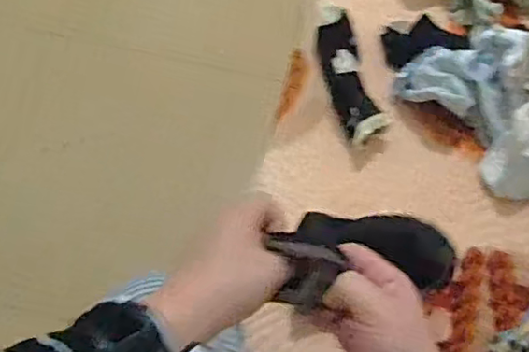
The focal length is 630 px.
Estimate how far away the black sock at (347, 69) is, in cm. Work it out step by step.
Endpoints: (324, 12), (371, 139)
Actual span ≈ 16.7 cm
Apparent span = √((371 − 324)² + (139 − 12)²) = 135 px
Distance from the camera = focal length × actual span / apparent span = 630 × 16.7 / 135 = 77.9 cm
